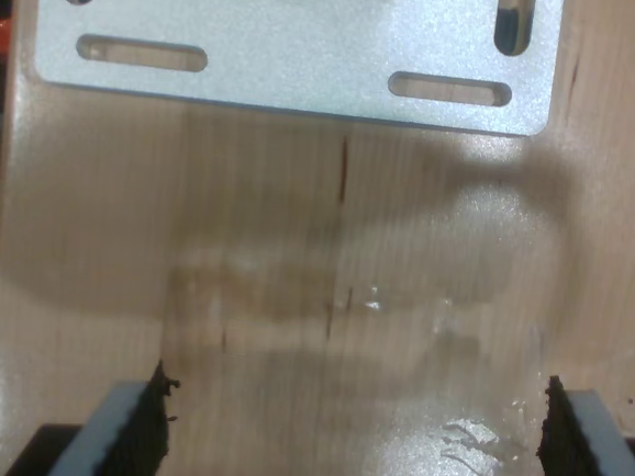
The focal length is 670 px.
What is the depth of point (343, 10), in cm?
17.1
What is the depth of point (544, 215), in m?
0.18
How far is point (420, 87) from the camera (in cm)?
17.8
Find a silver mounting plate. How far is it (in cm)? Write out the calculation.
Location: (297, 43)
Opposite edges: (38, 8), (555, 51)
Apparent size = √((555 − 38)² + (51 − 8)²) = 519 px
Physical size ≈ 13.1 cm
Depth = focal length × physical size ÷ apparent size = 670 × 13.1 ÷ 519 = 16.9 cm
